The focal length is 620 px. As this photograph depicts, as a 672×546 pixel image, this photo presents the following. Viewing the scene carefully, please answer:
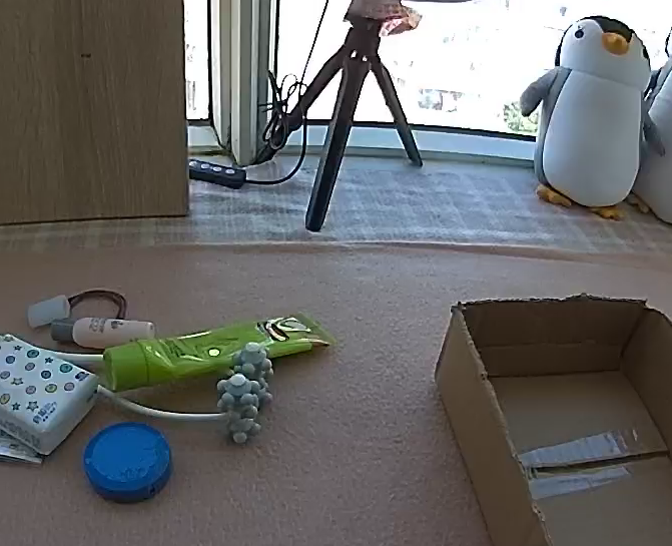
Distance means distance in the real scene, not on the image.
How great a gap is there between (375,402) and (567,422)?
0.133 m

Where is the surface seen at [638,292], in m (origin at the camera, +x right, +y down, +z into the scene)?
(0.289, 0.008, 0.541)

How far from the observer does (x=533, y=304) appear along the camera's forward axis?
390 mm

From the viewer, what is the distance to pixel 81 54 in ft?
1.544

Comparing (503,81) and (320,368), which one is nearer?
(320,368)

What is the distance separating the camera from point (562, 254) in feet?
1.869

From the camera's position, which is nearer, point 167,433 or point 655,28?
point 167,433

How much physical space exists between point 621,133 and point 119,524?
60.2cm

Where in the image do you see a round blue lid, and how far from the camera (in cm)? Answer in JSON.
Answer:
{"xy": [128, 464], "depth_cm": 31.1}

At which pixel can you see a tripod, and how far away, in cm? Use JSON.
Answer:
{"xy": [338, 127], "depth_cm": 54.0}

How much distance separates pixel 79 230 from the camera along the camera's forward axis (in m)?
0.520

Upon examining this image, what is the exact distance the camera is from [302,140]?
26.65 inches

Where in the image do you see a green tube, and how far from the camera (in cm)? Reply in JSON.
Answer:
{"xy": [212, 346], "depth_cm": 38.5}

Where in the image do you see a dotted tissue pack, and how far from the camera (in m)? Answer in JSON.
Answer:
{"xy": [27, 388], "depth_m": 0.321}

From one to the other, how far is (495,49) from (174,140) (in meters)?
0.391

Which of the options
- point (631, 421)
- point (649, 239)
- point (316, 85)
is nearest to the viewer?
point (631, 421)

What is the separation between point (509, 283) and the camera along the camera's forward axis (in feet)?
1.704

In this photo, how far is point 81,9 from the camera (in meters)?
0.454

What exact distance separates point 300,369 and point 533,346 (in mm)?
160

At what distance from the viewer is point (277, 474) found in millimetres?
335

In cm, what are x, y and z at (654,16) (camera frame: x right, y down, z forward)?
(40.5, -33.1, 65.7)
